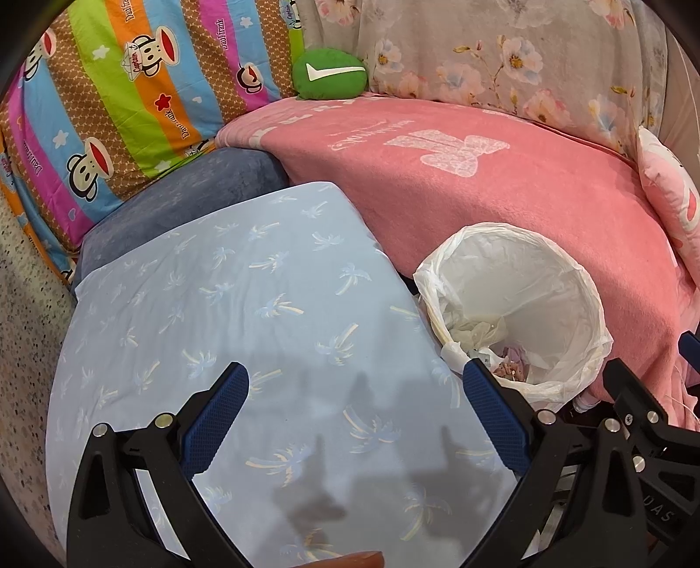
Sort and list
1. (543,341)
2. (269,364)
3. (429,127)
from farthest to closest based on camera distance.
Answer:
(429,127) → (543,341) → (269,364)

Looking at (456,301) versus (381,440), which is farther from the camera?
(456,301)

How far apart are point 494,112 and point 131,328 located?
1.171 metres

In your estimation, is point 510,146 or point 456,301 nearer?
point 456,301

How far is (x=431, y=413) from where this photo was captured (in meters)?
0.208

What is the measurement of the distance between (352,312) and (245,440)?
17.4 centimetres

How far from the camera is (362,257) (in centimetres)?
35.0

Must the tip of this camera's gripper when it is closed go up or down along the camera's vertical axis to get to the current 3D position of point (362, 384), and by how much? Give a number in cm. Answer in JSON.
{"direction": "down", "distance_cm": 5.6}

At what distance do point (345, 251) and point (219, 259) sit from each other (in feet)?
0.654

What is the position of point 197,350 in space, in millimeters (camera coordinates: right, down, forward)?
(-187, 76, 272)

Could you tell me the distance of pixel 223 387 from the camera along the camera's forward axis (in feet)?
0.281

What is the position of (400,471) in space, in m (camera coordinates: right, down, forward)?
(0.036, 0.150, 0.178)

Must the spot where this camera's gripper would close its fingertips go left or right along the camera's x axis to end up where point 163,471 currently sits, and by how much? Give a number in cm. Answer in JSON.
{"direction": "left", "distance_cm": 4.8}

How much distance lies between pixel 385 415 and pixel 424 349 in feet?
0.247

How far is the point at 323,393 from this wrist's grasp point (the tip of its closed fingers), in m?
0.123

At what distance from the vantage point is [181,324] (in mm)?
299

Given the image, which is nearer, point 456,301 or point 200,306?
point 200,306

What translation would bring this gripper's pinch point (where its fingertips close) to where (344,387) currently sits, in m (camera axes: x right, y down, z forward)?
(-0.011, 0.059, 0.104)

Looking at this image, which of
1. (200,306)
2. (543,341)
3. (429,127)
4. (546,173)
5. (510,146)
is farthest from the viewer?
(429,127)

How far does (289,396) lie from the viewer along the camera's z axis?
0.231m

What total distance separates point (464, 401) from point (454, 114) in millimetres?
831

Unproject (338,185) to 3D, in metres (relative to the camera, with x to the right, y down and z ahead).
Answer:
(-0.040, -0.227, 0.579)

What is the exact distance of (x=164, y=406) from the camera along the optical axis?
0.729 feet

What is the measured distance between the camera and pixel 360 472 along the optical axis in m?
0.181

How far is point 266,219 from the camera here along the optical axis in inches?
17.29

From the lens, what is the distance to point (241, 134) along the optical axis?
804 millimetres

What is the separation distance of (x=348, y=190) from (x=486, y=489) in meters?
0.567
